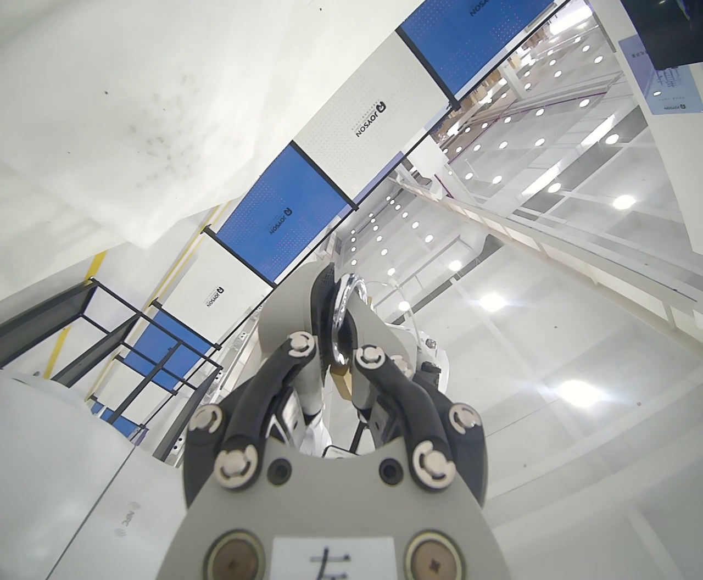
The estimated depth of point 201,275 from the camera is 386.0cm.
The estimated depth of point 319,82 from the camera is 38.1cm.
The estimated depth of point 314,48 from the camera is 27.4cm.
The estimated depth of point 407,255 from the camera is 1090.0cm.
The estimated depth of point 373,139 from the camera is 269.6cm.
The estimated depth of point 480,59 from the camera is 227.9cm.
